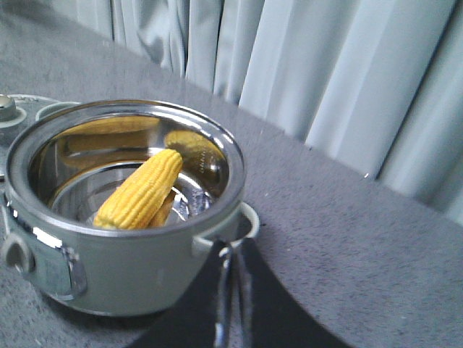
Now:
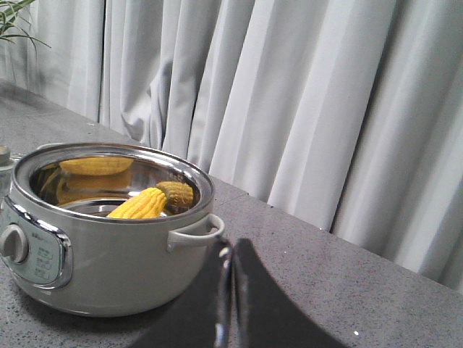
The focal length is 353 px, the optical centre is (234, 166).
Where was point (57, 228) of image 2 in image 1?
[62, 243]
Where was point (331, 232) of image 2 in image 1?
[378, 178]
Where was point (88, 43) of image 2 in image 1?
out of view
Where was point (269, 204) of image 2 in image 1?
[308, 144]
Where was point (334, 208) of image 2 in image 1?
[384, 153]
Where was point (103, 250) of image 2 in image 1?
[117, 264]
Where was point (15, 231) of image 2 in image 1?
[16, 243]
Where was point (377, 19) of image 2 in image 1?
out of view
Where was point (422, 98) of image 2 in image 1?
out of view
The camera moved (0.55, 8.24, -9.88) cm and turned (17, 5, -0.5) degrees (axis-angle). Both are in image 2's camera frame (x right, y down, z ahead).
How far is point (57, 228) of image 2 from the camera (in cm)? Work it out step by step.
Same point in image 1: (62, 243)
Lens distortion: small
With the camera's turn undone = (62, 243) rotated by (-17, -5, 0.5) degrees = (-4, 370)
Shift in y = 370 - 228 = 142 px
Pixels from centre = 370 - 166 = 204 px
Depth = (focal length × move down - pixels from centre × move ahead) / shift = (353 × 8.24 - 204 × (-9.88)) / 142 = (2908.72 - (-2015.52)) / 142 = 4924.24 / 142 = 34.7 cm
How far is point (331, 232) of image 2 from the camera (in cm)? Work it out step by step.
Same point in image 1: (378, 178)
Lens distortion: small
With the camera's turn undone = (378, 178) rotated by (-17, -5, 0.5) degrees = (349, 286)
Shift in y = 286 - 232 = 54 px
Pixels from centre = 286 - 166 = 120 px
Depth = (focal length × move down - pixels from centre × move ahead) / shift = (353 × 8.24 - 120 × (-9.88)) / 54 = (2908.72 - (-1185.6)) / 54 = 4094.32 / 54 = 75.8 cm
